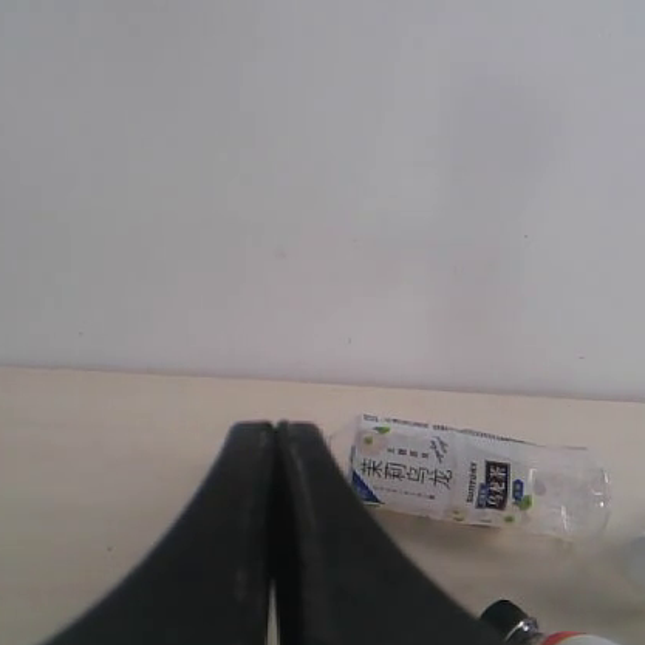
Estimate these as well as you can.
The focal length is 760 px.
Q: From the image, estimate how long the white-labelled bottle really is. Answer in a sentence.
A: I'd guess 7.0 inches.
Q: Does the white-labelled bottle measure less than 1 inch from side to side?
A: no
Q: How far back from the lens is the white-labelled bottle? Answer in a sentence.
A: That's 19.7 inches.
